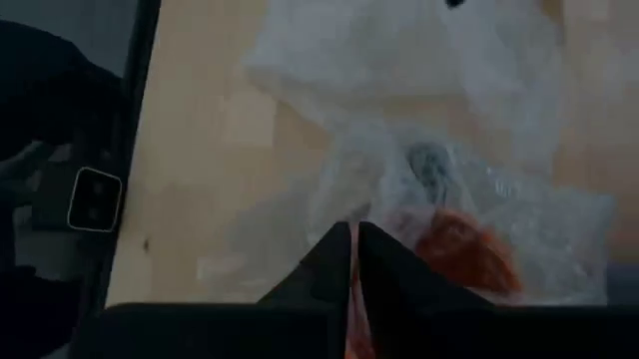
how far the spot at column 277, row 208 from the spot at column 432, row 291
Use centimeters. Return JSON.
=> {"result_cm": 20.3}
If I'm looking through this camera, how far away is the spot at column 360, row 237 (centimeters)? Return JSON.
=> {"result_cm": 9.1}
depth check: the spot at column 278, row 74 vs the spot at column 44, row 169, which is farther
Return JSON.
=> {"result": "spot at column 278, row 74"}
